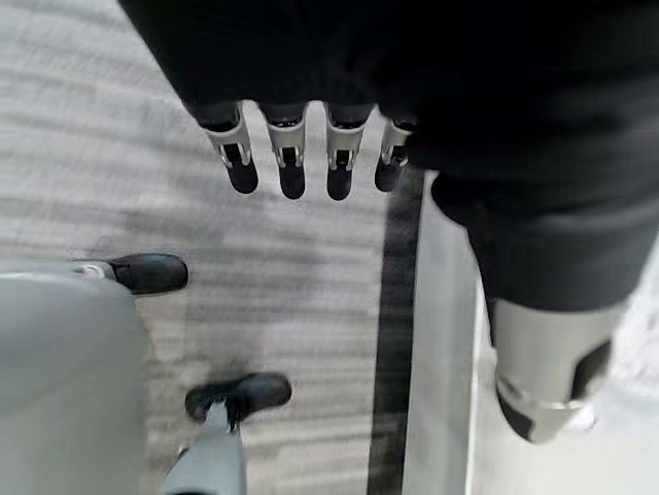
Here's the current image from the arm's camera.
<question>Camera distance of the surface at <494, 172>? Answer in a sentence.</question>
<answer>The range from the camera to the surface at <494, 172> is 5.6 cm.</answer>
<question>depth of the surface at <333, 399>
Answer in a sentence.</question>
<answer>The surface at <333, 399> has a depth from the camera of 66.7 cm.</answer>
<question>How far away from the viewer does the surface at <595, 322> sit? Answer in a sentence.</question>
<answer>From the lens, the surface at <595, 322> is about 6.2 cm away.</answer>
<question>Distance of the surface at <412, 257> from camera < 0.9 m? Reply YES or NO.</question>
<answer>YES</answer>
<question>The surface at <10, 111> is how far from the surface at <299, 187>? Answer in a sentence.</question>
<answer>Measured in 3D, the distance from the surface at <299, 187> to the surface at <10, 111> is 58.3 cm.</answer>
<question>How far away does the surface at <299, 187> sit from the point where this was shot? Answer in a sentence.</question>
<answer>The surface at <299, 187> has a depth from the camera of 19.9 cm.</answer>
